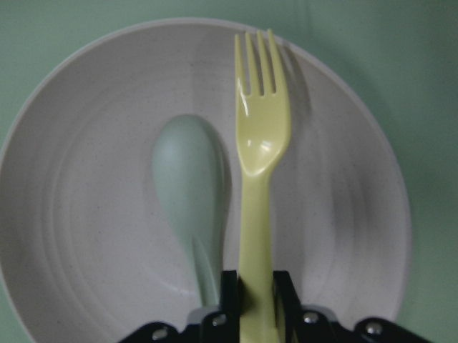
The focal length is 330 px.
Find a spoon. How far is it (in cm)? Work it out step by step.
Position in the image: (189, 194)
Edges: (168, 218), (227, 204)
Apparent span = sqrt((227 - 168)^2 + (218 - 204)^2) = 61 px
Real span ≈ 3.1 cm
Depth = focal length * real span / apparent span = 330 * 3.1 / 61 = 16.8 cm
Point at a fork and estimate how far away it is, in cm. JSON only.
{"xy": [259, 179], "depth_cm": 15.8}
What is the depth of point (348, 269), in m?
0.164
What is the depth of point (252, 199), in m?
0.158
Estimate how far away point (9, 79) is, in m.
0.185
